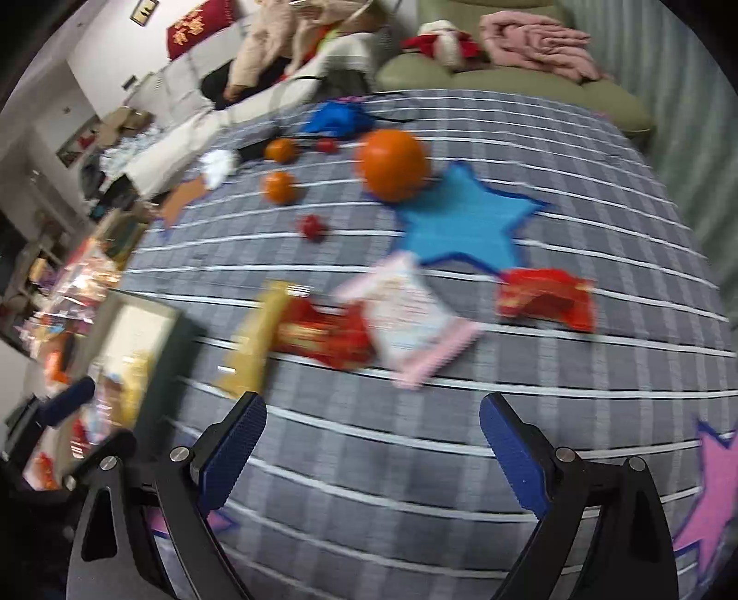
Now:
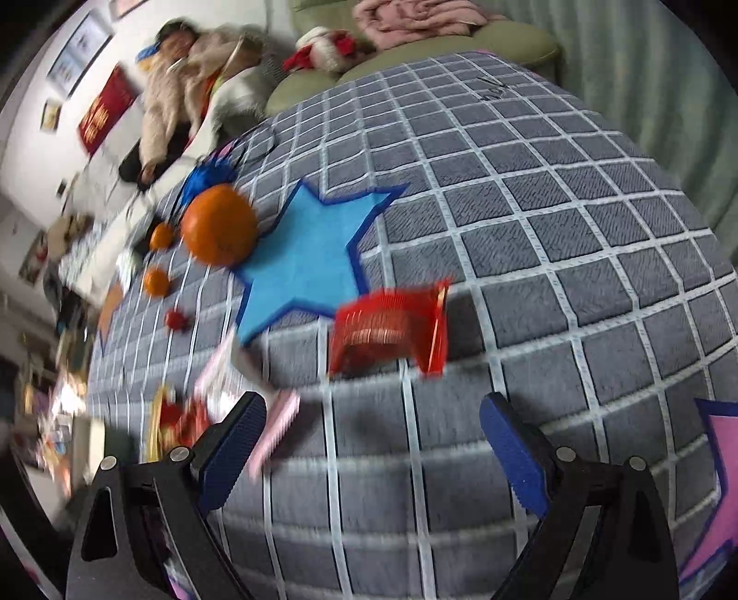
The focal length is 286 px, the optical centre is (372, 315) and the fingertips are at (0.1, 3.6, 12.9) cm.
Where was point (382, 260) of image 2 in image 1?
[532, 250]
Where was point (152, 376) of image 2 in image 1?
[255, 276]
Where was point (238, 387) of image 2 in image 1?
[428, 303]
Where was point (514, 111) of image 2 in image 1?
[626, 181]
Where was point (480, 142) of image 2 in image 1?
[601, 196]
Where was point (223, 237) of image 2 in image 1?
[409, 175]
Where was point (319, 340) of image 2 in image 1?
[481, 289]
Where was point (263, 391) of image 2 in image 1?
[446, 312]
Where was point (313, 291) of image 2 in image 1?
[478, 250]
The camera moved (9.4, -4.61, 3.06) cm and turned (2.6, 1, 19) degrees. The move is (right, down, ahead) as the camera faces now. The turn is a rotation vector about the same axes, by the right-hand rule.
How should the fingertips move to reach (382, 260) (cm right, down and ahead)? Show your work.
In image 1: (532, 250)
Lens distortion: too large to triangulate
Depth by eye ≈ 16.4 cm
Right of the camera = (x - centre x) × depth / focal length = (382 - 372) × 16.4 / 286 = 0.6 cm
Down from the camera = (y - centre y) × depth / focal length = (260 - 315) × 16.4 / 286 = -3.2 cm
From the fingertips = (right, down, depth) - fingertips = (0.6, -3.2, 16.4) - (0.1, 3.6, 12.9) = (0.5, -6.8, 3.5) cm
Between the fingers? no
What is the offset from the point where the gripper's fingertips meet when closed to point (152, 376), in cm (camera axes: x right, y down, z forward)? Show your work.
In image 1: (255, 276)
Lens distortion: too large to triangulate
Depth by eye ≈ 20.9 cm
Right of the camera ≈ -21.1 cm
Down from the camera ≈ 5.8 cm
From the fingertips = (right, down, depth) - fingertips = (-21.1, 5.8, 20.9) - (0.1, 3.6, 12.9) = (-21.2, 2.2, 8.0) cm
Between the fingers? no
